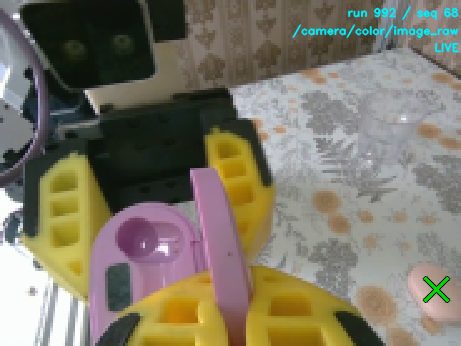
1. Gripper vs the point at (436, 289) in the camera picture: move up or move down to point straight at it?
Go down.
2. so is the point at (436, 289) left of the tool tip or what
No
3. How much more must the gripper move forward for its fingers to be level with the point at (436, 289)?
14.1 cm in the pointing direction.
